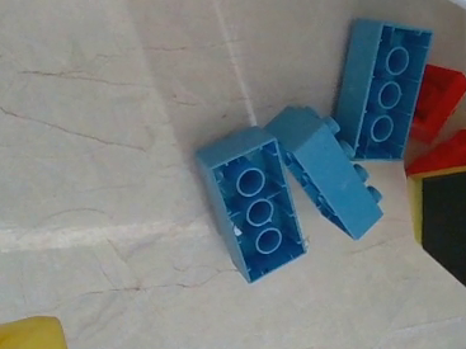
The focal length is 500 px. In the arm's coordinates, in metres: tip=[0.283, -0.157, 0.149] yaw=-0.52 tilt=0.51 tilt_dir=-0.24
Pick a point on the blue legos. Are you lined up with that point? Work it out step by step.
Blue legos: pixel (252, 209)
Where the gripper would land: (112, 151)
Offset right in the picture ≈ 0.054 m
Offset up in the picture ≈ -0.031 m
Picture right, in the arm's axes = (cos(yaw), sin(yaw)) = (cos(-0.52), sin(-0.52)) = (0.868, -0.497)
Picture up, in the arm's axes = (-sin(yaw), cos(yaw)) = (0.497, 0.868)
Move = offset right × picture right + offset up × picture up = 0.054 × (0.868, -0.497) + (-0.031) × (0.497, 0.868) = (0.031, -0.054) m
Goal = tip + move = (0.283, -0.157) + (0.031, -0.054) = (0.314, -0.211) m
Length of the move = √(0.031² + (-0.054)²) = 0.062 m
Lined up (within 0.02 m)? 0.062 ≥ 0.02, so no
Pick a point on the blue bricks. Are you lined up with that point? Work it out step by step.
Blue bricks: pixel (298, 165)
Where the gripper would land: (112, 151)
Offset right in the picture ≈ 0.073 m
Offset up in the picture ≈ -0.011 m
Picture right, in the arm's axes = (cos(yaw), sin(yaw)) = (cos(-0.52), sin(-0.52)) = (0.868, -0.497)
Picture up, in the arm's axes = (-sin(yaw), cos(yaw)) = (0.497, 0.868)
Move = offset right × picture right + offset up × picture up = 0.073 × (0.868, -0.497) + (-0.011) × (0.497, 0.868) = (0.058, -0.046) m
Goal = tip + move = (0.283, -0.157) + (0.058, -0.046) = (0.341, -0.203) m
Length of the move = √(0.058² + (-0.046)²) = 0.074 m
Lined up (within 0.02 m)? 0.074 ≥ 0.02, so no
